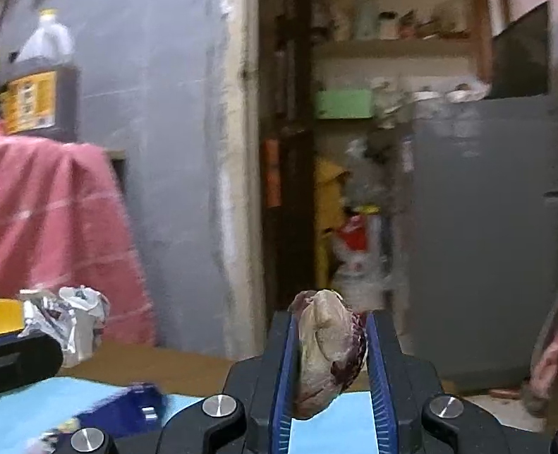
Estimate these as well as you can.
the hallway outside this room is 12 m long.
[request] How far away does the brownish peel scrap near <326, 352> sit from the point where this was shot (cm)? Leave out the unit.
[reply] 10.6
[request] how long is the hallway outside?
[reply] 12 m
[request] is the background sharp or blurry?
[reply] blurry
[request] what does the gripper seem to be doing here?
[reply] picking up a scrap, maybe tidying up
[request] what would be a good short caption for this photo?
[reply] gripper over a blue surface in a cluttered room
